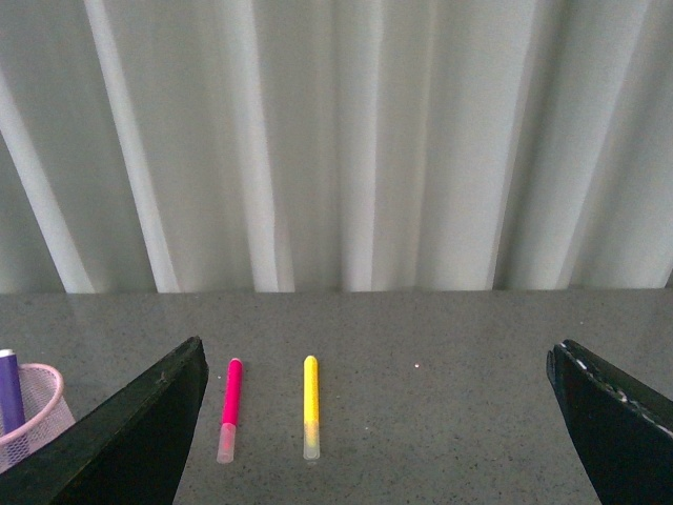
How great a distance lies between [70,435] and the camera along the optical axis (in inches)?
2.66

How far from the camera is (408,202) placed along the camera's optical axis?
618 millimetres

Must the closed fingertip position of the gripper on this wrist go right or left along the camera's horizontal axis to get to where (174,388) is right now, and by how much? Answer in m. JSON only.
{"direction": "left", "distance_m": 0.040}

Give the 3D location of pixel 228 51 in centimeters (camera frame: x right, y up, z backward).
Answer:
(-13.1, 25.0, -50.3)

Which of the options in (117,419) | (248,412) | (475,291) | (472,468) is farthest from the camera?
(475,291)

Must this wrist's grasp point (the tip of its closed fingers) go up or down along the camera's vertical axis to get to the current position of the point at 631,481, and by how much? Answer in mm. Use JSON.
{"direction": "down", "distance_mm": 18}

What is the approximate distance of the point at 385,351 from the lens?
1.731 ft

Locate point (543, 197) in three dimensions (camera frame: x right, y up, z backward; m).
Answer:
(0.299, 0.088, -0.604)

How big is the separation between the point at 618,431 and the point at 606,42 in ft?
1.847

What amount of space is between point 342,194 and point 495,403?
33.7 cm

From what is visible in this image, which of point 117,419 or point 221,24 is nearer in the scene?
point 117,419

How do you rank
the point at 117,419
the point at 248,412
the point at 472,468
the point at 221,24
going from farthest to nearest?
the point at 221,24, the point at 248,412, the point at 472,468, the point at 117,419

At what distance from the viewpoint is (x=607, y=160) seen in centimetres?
56.0

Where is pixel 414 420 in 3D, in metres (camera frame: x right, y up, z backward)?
(0.081, -0.169, -0.434)

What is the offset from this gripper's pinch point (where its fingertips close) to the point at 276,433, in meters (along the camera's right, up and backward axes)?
(-0.069, -0.156, -0.321)

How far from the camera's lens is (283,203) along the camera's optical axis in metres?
0.581

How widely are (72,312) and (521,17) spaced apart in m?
0.708

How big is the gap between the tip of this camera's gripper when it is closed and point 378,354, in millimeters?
437

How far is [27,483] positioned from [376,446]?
0.389 meters

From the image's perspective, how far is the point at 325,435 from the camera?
1.376ft

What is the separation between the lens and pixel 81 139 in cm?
57.0

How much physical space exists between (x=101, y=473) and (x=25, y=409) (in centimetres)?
38.7

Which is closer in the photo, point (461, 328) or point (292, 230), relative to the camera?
point (461, 328)

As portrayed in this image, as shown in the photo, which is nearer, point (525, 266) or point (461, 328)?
point (461, 328)

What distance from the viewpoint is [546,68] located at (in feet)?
1.727

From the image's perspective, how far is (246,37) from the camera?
0.463 m
